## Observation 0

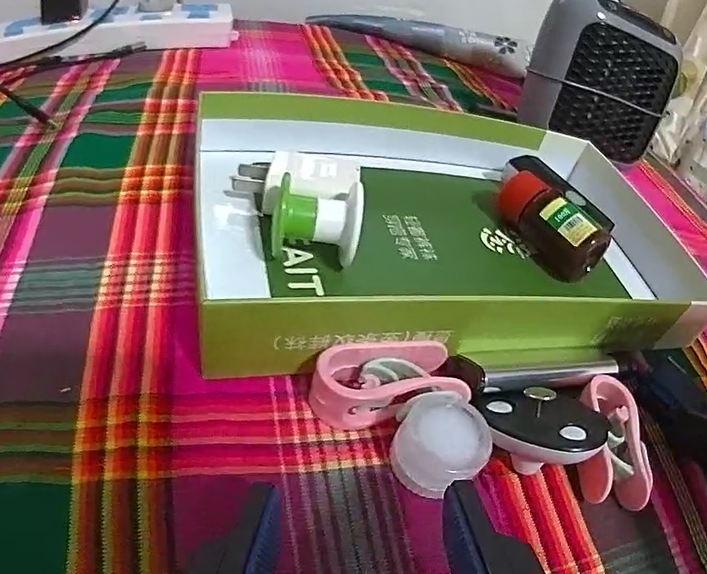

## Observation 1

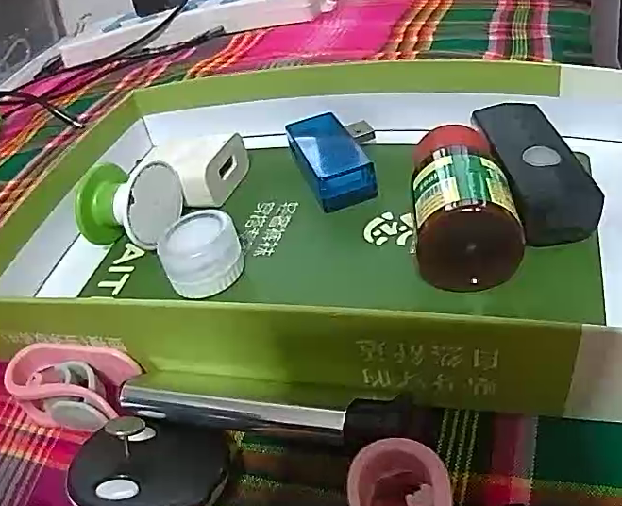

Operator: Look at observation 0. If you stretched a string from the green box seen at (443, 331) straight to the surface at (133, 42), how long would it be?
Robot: 36.4 centimeters
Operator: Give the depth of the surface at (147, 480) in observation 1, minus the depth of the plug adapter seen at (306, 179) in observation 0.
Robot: -8.9 centimeters
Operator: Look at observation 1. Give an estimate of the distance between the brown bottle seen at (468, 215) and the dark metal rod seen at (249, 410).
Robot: 7.6 centimeters
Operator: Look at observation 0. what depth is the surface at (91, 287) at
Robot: 17.2 centimeters
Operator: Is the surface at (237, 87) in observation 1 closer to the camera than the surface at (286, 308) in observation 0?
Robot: No
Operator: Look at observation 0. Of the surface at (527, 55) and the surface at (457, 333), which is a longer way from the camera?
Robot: The surface at (527, 55)
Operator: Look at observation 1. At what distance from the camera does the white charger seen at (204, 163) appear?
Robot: 22.5 centimeters
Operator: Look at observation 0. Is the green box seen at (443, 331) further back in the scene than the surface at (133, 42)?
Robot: No
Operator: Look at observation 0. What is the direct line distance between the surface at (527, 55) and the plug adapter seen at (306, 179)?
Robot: 38.2 centimeters
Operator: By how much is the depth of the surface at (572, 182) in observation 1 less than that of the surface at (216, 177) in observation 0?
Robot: 6.6 centimeters
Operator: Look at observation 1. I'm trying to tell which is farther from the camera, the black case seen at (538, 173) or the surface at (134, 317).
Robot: The black case seen at (538, 173)
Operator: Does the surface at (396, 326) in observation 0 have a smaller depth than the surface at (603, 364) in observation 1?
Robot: No
